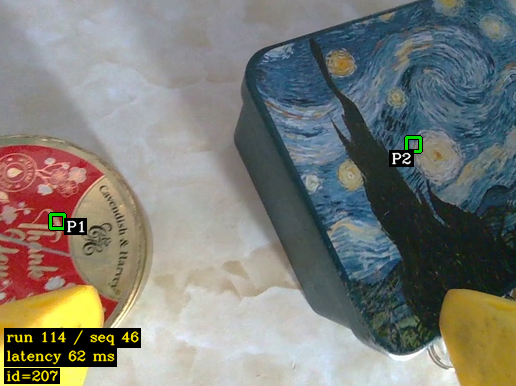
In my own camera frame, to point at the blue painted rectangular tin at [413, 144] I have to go up.
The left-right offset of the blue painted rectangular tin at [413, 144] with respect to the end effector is 0.058 m to the right.
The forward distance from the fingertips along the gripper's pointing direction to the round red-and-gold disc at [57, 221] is 0.048 m.
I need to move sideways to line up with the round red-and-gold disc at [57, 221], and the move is 0.088 m to the left.
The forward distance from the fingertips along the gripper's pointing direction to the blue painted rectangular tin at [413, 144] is 0.064 m.
